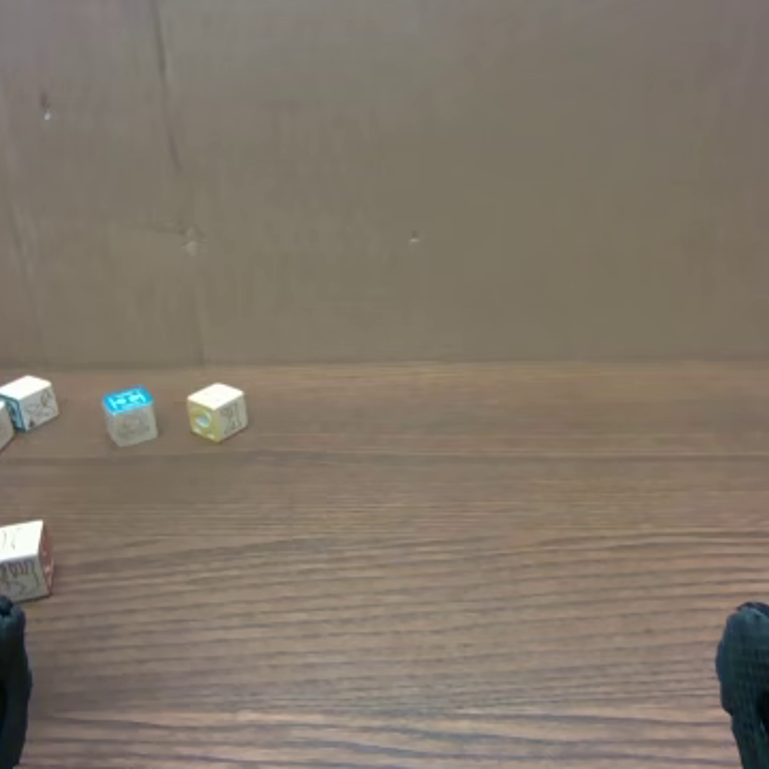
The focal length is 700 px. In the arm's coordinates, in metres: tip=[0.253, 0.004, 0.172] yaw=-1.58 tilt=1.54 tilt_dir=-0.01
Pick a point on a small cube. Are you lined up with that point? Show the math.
Small cube: pixel (13, 558)
Spot straight below the gripper: below the picture
Gap right in the picture: about -0.194 m
Gap up in the picture: about 0.202 m
Picture right, in the arm's axes = (cos(yaw), sin(yaw)) = (cos(-1.58), sin(-1.58)) = (-0.009, -1.000)
Picture up, in the arm's axes = (-sin(yaw), cos(yaw)) = (1.000, -0.009)
Move = gap right * picture right + gap up * picture up = -0.194 * (-0.009, -1.000) + 0.202 * (1.000, -0.009) = (0.204, 0.192) m
Goal = tip + move = (0.253, 0.004) + (0.204, 0.192) = (0.457, 0.196) m
Length of the move = sqrt(0.204^2 + 0.192^2) = 0.280 m
Lined up (within 0.02 m)? 0.280 >= 0.02, so no
